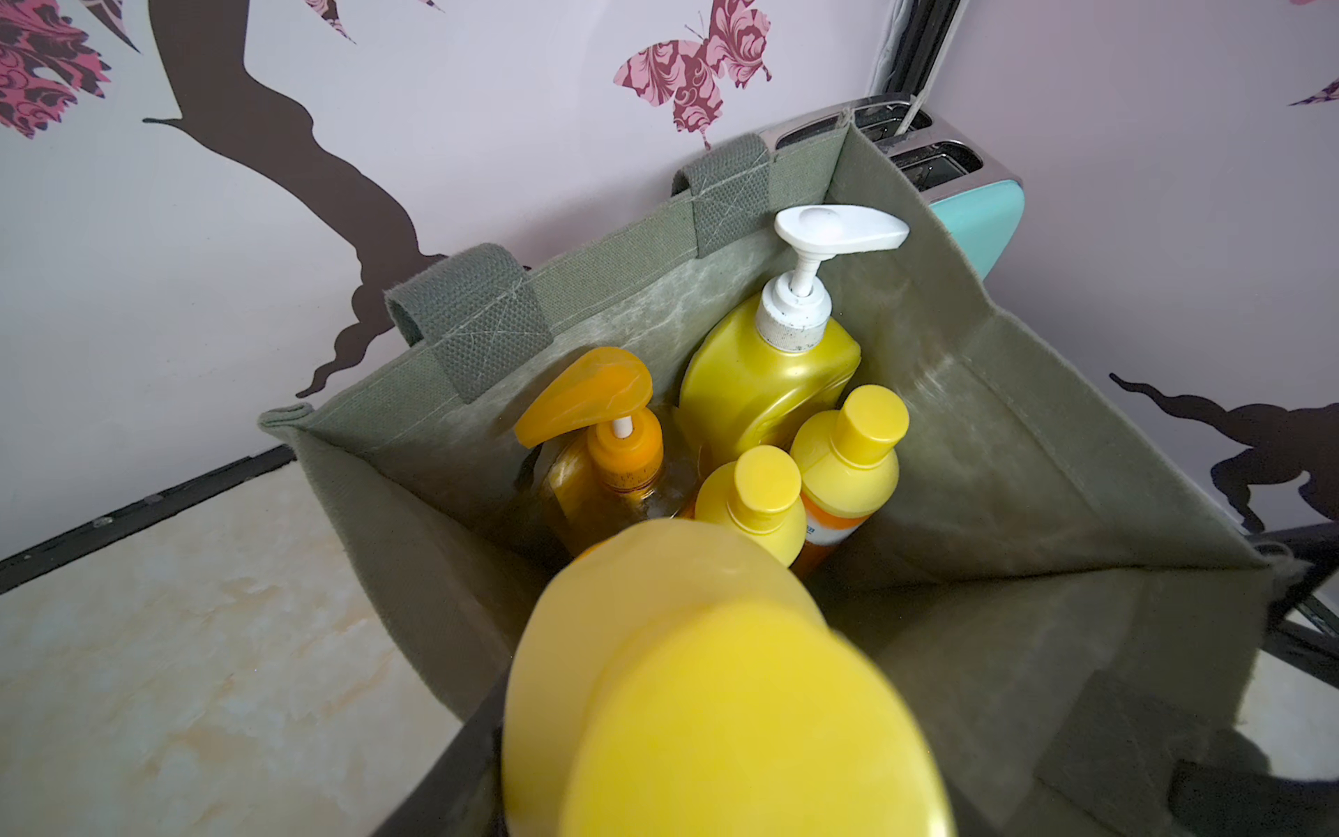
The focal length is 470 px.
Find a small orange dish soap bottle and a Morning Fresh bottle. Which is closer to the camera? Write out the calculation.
Small orange dish soap bottle: pixel (621, 478), depth ~ 21.9 cm
Morning Fresh bottle: pixel (774, 364), depth ~ 24.8 cm
Comparison: 21.9 < 24.8
Closer to the camera: small orange dish soap bottle
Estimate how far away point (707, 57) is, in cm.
45.6
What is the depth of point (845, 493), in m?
0.23
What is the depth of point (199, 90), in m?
0.28
